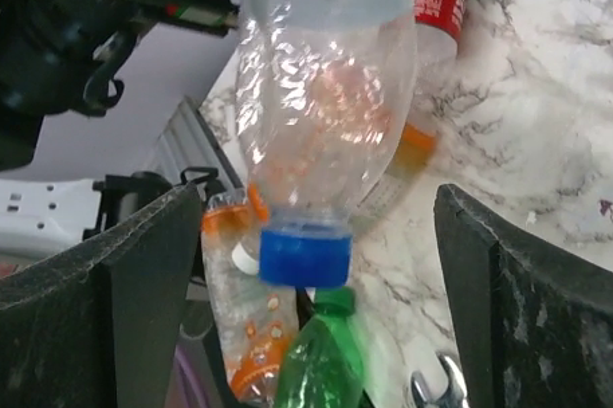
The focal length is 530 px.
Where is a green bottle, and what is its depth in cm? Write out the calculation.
Pixel: (321, 385)
Endpoints: (284, 364), (362, 371)
Size in the image = sqrt((362 - 284)^2 + (371 - 364)^2) = 78 px
True size: about 5.8 cm
Depth = focal length * true size / size in the image = 530 * 5.8 / 78 = 39.4 cm
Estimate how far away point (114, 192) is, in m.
0.464
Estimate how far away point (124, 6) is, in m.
0.223
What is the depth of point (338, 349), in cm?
38.6
